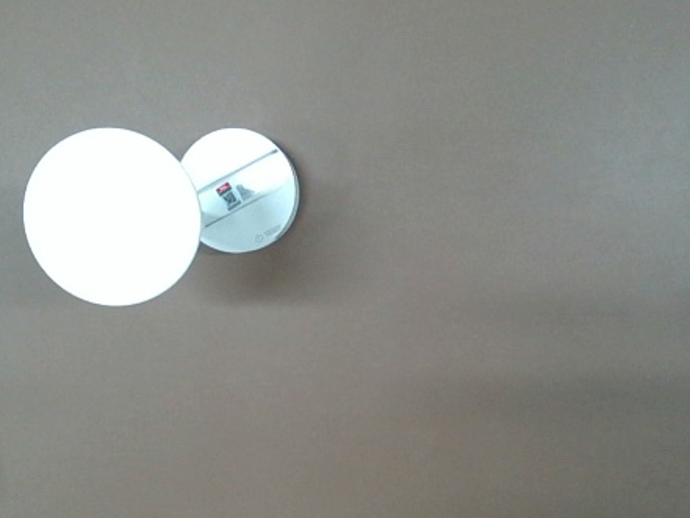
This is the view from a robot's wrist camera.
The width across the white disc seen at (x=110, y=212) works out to 11.5 cm.
